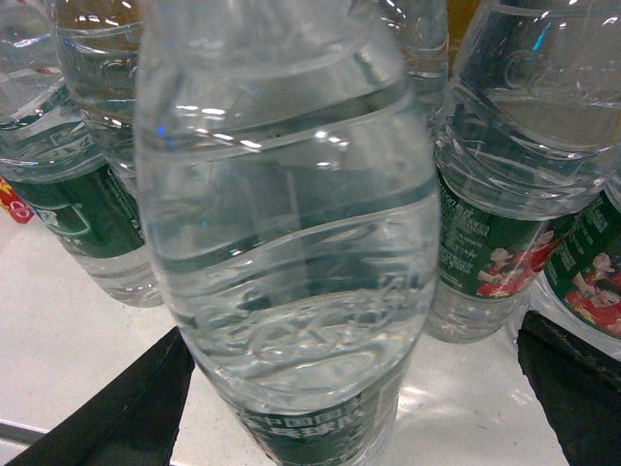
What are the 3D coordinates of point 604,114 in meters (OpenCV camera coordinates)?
(0.079, -0.036, 0.105)

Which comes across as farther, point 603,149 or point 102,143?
point 102,143

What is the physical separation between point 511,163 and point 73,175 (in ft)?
0.557

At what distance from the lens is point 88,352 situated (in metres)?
0.241

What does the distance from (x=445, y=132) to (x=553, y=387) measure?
0.089 meters

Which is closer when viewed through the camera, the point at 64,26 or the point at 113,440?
the point at 113,440

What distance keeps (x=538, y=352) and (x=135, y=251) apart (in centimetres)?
18.9

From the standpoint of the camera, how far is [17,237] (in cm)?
30.4

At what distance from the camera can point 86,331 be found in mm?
250

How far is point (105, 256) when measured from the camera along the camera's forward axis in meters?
0.203

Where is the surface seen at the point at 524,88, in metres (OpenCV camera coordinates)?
(0.058, -0.044, 0.108)

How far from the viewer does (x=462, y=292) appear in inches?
6.97

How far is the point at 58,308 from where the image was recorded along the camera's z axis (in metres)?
0.262

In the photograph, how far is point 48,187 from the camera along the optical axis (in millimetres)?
165

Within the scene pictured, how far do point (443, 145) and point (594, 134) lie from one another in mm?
45

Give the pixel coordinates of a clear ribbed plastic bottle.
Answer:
[290, 252]

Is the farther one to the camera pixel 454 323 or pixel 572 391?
pixel 454 323

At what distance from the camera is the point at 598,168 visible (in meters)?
0.117
